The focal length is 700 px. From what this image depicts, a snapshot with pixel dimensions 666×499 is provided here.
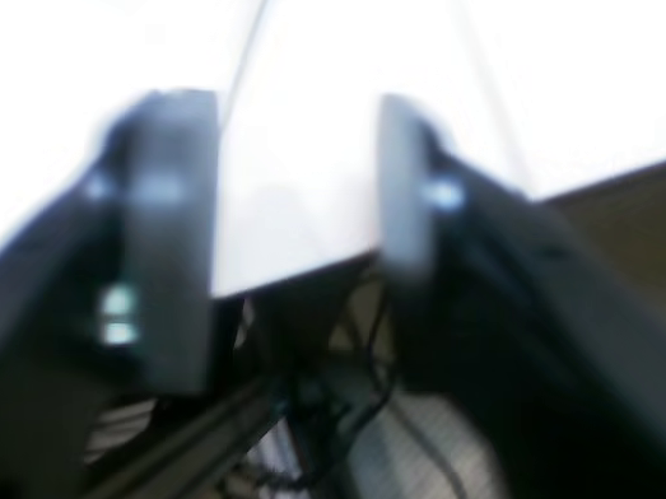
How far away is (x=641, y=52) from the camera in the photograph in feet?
0.423

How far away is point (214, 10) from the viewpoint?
13.3 centimetres

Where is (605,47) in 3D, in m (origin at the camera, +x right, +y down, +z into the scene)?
(0.050, -0.038, 0.130)

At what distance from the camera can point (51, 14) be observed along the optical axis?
0.139 metres

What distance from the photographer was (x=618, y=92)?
0.428 ft

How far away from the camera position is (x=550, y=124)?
133mm

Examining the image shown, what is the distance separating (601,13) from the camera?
0.426 feet

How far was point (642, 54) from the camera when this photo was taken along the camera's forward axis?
0.129 metres

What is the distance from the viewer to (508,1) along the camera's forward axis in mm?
133

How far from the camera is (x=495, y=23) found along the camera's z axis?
0.134 m
